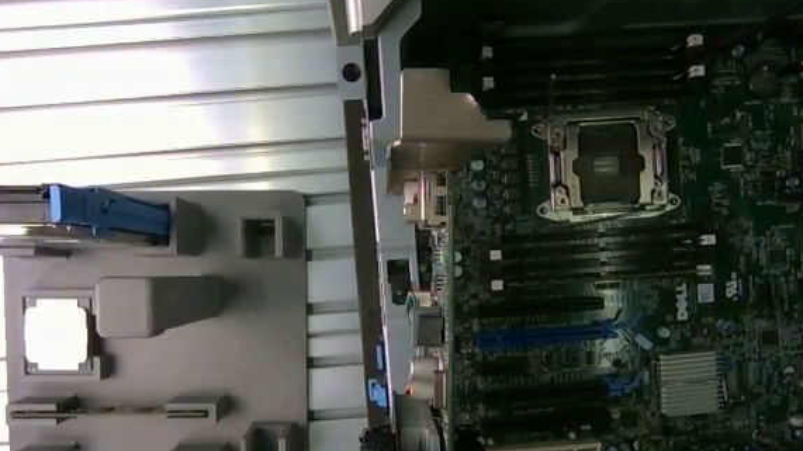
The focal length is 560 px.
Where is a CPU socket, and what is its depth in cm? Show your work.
Position in the image: (609, 153)
Opposite edges: (549, 169), (666, 161)
Size in pixels = sqrt((666 - 549)^2 + (169 - 161)^2) = 117 px
Real size ≈ 8.4 cm
Distance = focal length * real size / size in pixels = 560 * 8.4 / 117 = 40.2 cm
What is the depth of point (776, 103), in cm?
38.9
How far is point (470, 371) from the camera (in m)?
0.393
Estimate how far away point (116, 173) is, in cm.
40.3
